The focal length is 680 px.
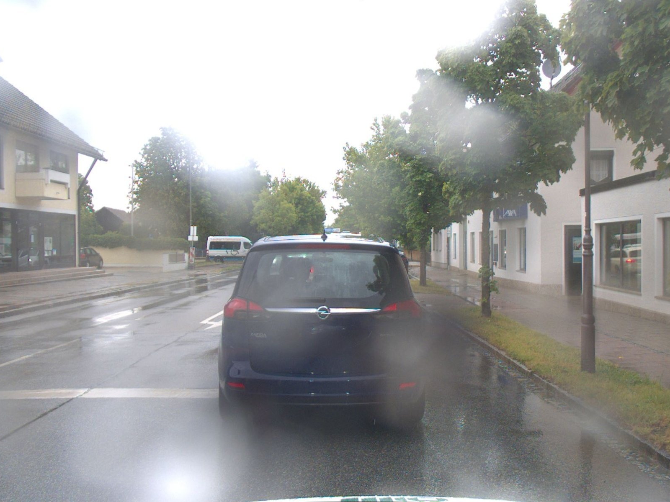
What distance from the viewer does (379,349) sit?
5277mm

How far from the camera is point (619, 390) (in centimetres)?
685

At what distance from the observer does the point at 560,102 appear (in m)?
13.8

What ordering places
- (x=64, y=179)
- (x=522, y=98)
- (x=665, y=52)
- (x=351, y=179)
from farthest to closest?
(x=351, y=179), (x=64, y=179), (x=522, y=98), (x=665, y=52)

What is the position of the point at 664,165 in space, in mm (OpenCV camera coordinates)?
(2655, -661, 5350)

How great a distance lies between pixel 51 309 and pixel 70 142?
1729cm

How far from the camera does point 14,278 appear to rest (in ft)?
89.4

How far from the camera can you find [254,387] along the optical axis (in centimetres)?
521

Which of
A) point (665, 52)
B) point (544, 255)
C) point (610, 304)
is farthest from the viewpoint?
point (544, 255)

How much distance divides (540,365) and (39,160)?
29480 mm

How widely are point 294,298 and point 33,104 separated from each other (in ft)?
120

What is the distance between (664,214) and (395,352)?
10.3 metres

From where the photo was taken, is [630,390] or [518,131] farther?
[518,131]

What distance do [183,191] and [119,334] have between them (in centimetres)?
4197

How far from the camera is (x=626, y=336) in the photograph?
1155 centimetres

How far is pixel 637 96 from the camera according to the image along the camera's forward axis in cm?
537

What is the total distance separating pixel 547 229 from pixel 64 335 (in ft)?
52.5

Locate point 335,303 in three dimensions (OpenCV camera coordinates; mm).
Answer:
(7, 394, 5266)

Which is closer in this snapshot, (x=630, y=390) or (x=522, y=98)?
(x=630, y=390)

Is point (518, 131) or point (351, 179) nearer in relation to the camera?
point (518, 131)

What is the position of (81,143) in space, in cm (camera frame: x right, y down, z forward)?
(-1353, -550, 3662)

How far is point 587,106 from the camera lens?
580 cm

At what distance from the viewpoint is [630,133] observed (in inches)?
246
